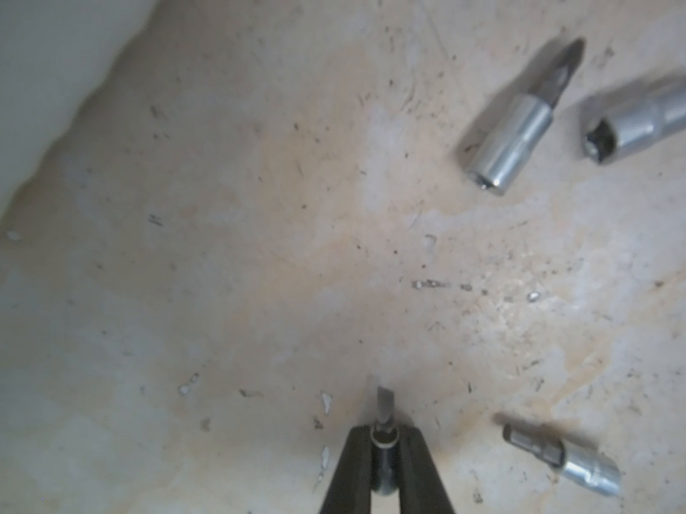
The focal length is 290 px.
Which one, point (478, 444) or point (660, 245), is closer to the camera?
point (660, 245)

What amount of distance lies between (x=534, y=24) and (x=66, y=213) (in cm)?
12.3

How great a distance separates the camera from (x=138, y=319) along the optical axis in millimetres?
93

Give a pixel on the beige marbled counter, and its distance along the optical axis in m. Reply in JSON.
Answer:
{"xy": [267, 267], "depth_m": 0.082}

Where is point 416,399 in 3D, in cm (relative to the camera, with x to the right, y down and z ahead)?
(2.2, 4.0, 8.3)

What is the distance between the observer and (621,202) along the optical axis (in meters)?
0.063

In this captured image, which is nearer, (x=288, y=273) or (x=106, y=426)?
(x=288, y=273)

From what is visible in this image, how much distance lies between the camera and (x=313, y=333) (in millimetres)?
84

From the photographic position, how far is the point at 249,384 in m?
0.092

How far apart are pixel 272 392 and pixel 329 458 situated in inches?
1.11

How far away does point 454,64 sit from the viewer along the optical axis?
2.46 inches

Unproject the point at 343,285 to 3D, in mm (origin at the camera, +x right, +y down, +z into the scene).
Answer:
(1, 8, 80)

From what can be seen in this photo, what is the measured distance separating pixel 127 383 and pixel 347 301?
3.06 inches

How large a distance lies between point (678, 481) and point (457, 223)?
10.6 centimetres

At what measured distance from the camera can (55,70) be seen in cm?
7.0

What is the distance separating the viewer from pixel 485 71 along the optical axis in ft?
0.202

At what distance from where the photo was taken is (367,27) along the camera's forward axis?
0.210 feet
